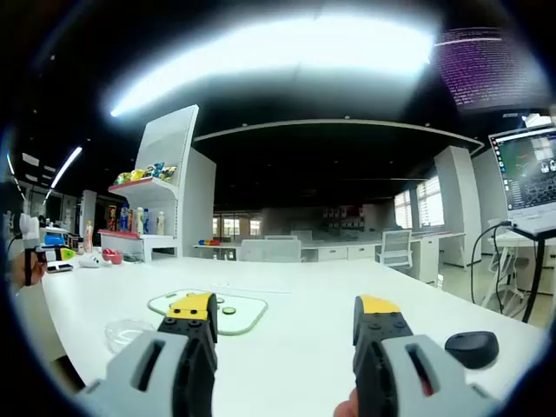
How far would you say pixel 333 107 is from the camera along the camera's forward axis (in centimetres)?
249.4

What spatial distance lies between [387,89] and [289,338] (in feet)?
9.765

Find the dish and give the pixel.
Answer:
(129, 334)

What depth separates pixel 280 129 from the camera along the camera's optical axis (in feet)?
10.206

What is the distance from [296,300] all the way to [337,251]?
6.735ft

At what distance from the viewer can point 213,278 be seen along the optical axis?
0.681 m

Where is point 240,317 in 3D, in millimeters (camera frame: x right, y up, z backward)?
(-102, -234, -335)

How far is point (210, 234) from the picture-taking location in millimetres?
3604

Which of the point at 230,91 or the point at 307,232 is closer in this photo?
the point at 230,91

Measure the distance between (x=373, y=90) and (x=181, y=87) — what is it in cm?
273.8

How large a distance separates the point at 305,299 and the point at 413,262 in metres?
2.866

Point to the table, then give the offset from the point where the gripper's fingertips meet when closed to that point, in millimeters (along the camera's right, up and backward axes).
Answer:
(295, 287), offset (17, -217, -470)

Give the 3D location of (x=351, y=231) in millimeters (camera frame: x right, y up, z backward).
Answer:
(1593, -560, -4362)

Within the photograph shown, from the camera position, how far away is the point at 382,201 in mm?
4495

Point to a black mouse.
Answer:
(473, 347)

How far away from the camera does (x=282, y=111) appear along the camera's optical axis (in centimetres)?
263.9

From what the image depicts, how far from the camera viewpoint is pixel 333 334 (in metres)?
0.265

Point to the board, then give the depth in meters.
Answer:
[221, 310], 0.361 meters

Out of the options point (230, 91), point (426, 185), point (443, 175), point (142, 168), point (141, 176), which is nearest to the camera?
point (141, 176)

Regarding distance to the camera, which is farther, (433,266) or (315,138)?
(315,138)

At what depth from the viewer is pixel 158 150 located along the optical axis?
4.246 ft
